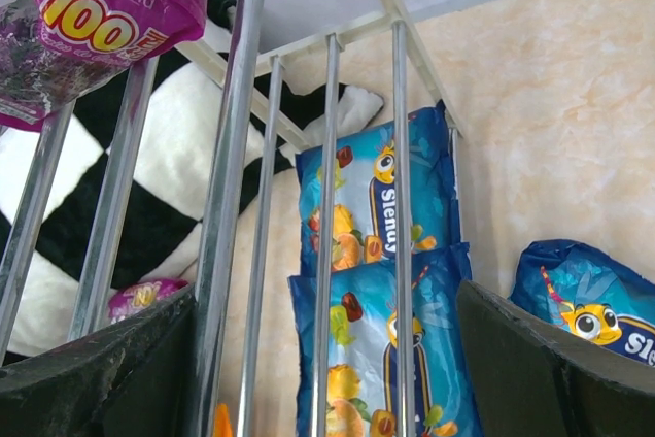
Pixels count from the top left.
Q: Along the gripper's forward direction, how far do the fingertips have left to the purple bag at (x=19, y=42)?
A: 7.5 cm in the pointing direction.
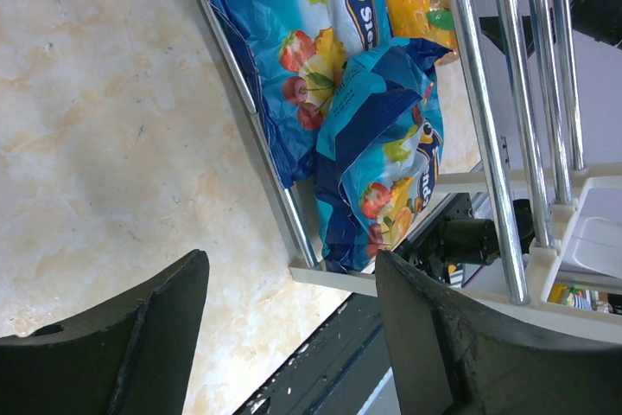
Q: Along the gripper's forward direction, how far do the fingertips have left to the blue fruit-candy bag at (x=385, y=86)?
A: 12.0 cm in the pointing direction.
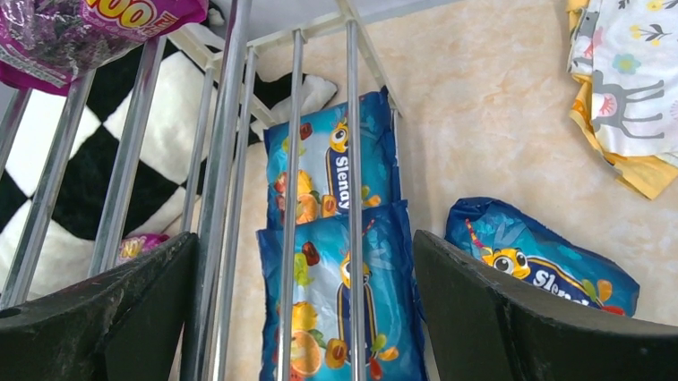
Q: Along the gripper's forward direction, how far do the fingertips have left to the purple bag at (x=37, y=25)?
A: 10.0 cm in the pointing direction.
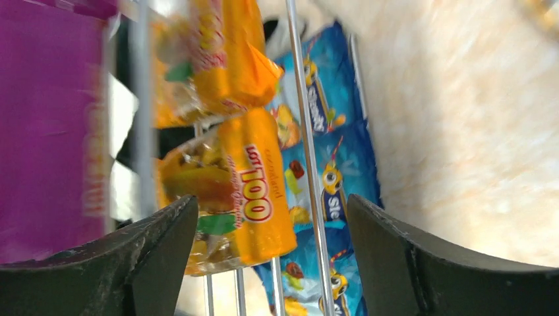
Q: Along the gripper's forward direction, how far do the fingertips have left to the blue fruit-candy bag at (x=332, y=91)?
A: 25.4 cm in the pointing direction.
